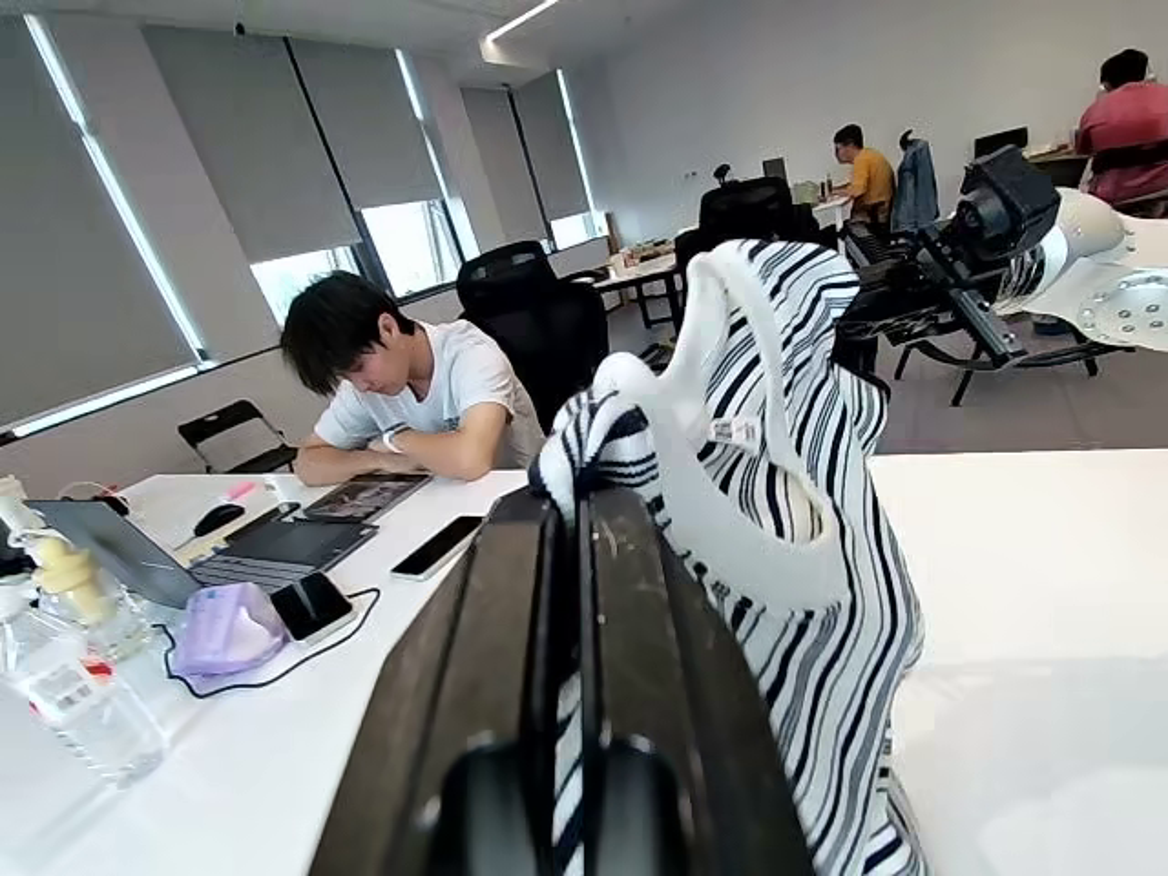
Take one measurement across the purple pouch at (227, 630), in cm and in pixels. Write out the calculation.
True span ≈ 10.5 cm
Edge pixels: (222, 587), (232, 672)
Apparent span = √((232 − 222)² + (672 − 587)²) = 86 px
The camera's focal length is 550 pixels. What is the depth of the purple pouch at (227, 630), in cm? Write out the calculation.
Depth = focal length × true span / apparent span = 550 × 10.5 / 86 = 67.2 cm
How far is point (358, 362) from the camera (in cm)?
102.0
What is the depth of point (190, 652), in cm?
67.2
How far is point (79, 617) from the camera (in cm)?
77.1
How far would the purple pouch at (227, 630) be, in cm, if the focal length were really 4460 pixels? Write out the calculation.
Depth = focal length × true span / apparent span = 4460 × 10.5 / 86 = 544.5 cm
